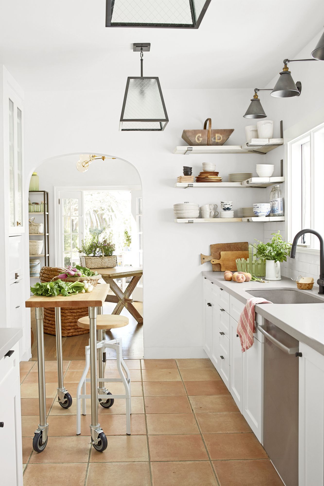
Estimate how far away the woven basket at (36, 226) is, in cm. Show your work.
Edge pixels: (34, 217), (34, 234)
Real size ≈ 29.5 cm
Size in the image = 234 − 217 = 17 px
Focal length ≈ 410 px
Distance = focal length × real size ÷ size in the image = 410 × 29.5 ÷ 17 = 711.5 cm
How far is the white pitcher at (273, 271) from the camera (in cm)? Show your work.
Edge pixels: (273, 260), (273, 280)
Real size ≈ 17.6 cm
Size in the image = 280 − 260 = 20 px
Distance = focal length × real size ÷ size in the image = 410 × 17.6 ÷ 20 = 360.8 cm
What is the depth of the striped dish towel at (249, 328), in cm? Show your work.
Edge pixels: (266, 299), (242, 352)
Real size ≈ 35.3 cm
Size in the image = √((266 − 242)² + (352 − 299)²) = 58 px
Distance = focal length × real size ÷ size in the image = 410 × 35.3 ÷ 58 = 249.5 cm
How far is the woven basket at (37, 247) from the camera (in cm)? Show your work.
Edge pixels: (36, 240), (36, 255)
Real size ≈ 25.2 cm
Size in the image = 255 − 240 = 15 px
Distance = focal length × real size ÷ size in the image = 410 × 25.2 ÷ 15 = 688.8 cm
